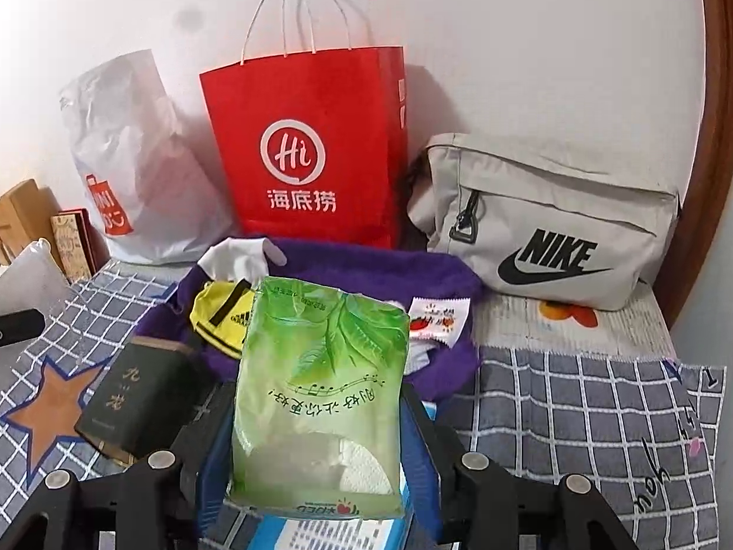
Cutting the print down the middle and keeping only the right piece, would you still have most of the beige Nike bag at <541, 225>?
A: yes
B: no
A
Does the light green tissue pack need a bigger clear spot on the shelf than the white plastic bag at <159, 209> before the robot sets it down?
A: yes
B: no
B
